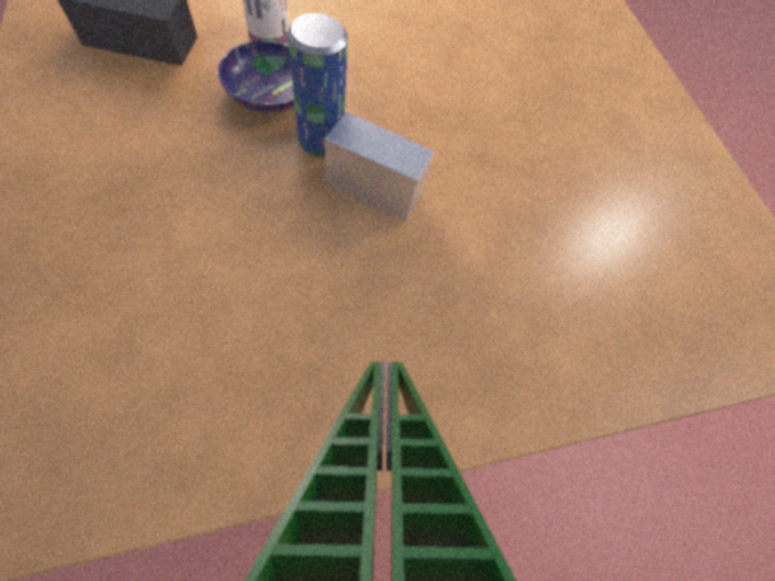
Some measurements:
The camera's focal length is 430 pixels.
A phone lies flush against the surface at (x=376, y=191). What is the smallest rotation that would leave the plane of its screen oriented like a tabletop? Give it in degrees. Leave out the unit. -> 90
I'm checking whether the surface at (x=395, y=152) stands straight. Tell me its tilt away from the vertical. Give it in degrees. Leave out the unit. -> 90
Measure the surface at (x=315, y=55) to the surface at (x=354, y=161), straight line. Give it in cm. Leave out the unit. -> 9.6
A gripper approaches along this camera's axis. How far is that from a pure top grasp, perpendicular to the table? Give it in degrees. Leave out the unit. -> 26
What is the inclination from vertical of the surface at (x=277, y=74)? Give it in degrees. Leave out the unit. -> 90
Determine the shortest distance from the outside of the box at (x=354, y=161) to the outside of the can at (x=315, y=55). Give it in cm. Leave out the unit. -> 0.8
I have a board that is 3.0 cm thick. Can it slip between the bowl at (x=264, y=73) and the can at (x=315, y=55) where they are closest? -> no
